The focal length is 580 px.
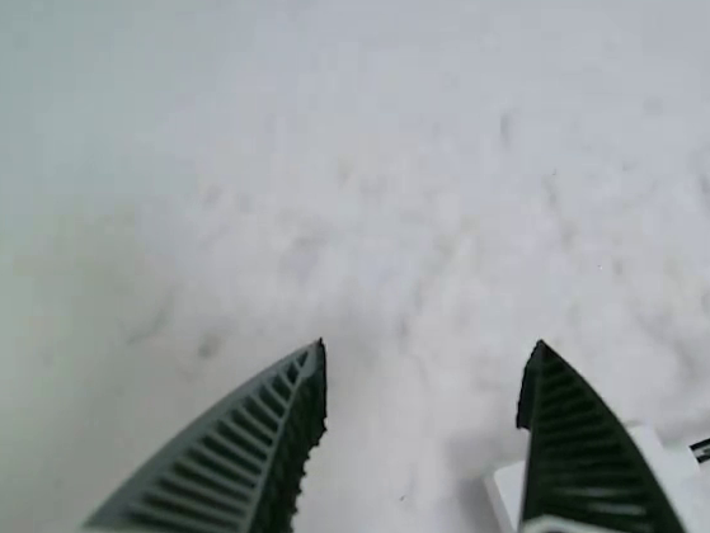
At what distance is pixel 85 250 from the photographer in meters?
0.200

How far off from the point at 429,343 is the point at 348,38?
12.1 centimetres

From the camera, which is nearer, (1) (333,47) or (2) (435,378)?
(2) (435,378)

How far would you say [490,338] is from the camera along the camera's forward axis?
0.176 metres

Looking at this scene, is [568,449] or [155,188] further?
[155,188]

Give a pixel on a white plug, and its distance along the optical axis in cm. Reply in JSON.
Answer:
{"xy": [669, 460], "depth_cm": 15.9}

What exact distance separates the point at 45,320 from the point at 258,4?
5.68 inches

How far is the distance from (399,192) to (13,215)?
0.139 meters

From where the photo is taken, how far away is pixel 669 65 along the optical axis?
7.86 inches

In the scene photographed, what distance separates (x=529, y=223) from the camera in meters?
0.187

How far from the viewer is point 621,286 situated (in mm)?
178

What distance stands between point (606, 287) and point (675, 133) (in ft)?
0.195

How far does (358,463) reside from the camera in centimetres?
16.8

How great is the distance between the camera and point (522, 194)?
190 millimetres

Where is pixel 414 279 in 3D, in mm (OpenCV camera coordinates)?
(19, 4, 185)

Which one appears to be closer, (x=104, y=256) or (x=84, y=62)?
(x=104, y=256)

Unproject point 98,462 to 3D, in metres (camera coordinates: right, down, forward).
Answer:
(-0.077, 0.059, 0.176)

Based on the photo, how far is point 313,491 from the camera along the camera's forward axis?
167 millimetres
